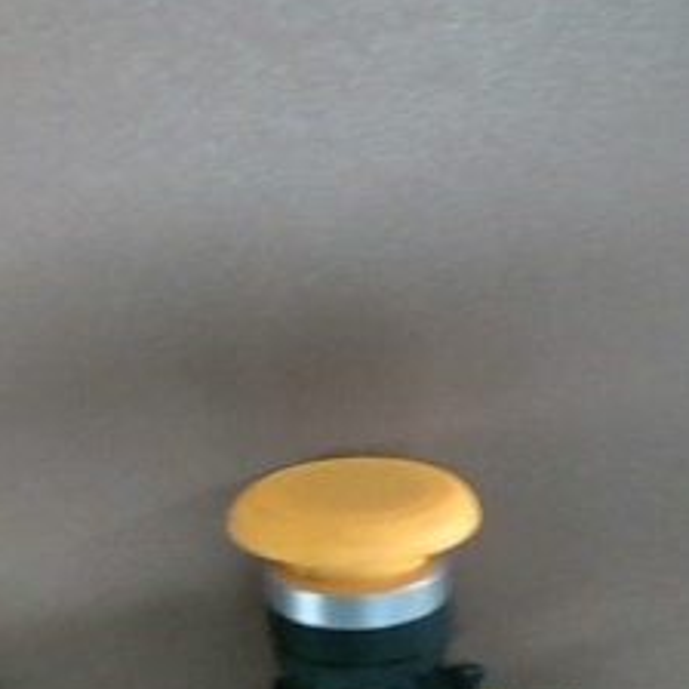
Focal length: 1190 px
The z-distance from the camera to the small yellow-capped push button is 0.18 m.
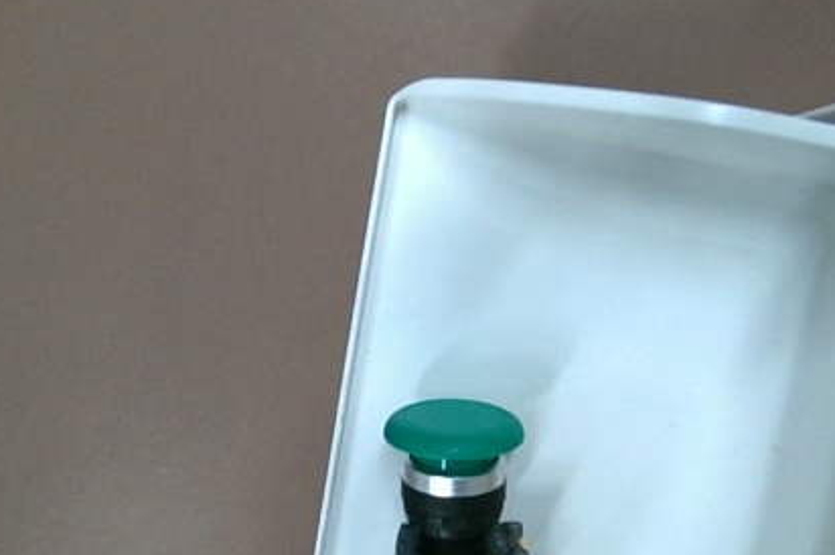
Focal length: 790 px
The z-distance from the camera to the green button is 0.21 m.
